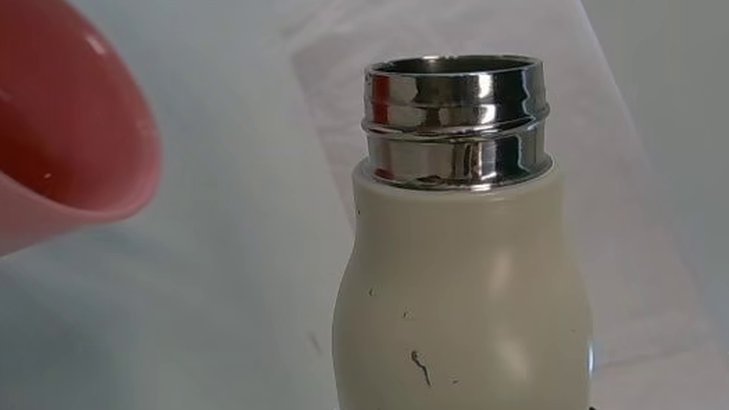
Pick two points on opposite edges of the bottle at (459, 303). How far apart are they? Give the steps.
True span ≈ 6.4 cm
Endpoints: (335, 310), (585, 296)
Apparent span = √((585 - 335)² + (310 - 296)²) = 250 px
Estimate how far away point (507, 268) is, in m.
0.120
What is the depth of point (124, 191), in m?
0.149
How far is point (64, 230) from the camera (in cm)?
12.9
